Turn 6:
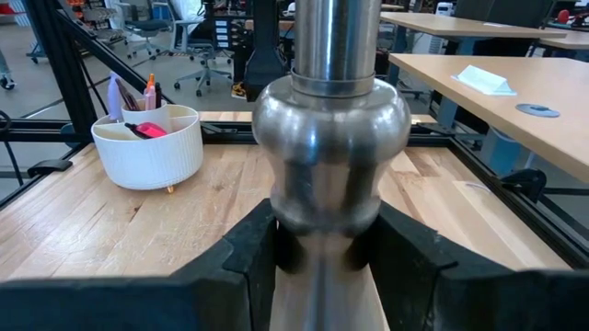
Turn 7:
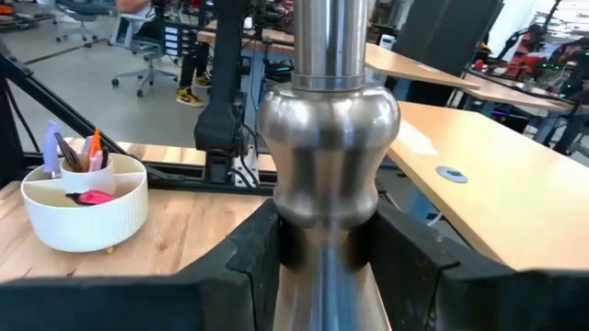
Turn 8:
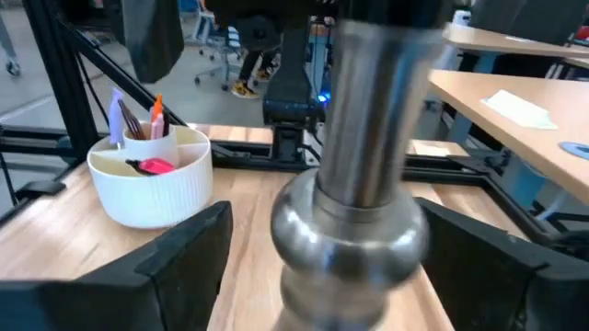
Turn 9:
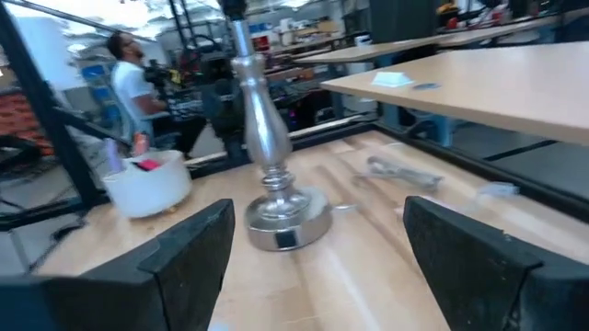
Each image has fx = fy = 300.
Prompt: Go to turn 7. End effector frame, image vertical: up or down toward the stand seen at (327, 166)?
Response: Up

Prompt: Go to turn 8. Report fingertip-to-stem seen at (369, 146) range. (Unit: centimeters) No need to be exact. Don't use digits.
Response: Four centimetres

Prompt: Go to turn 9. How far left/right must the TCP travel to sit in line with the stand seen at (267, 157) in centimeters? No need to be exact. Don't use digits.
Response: Four centimetres left

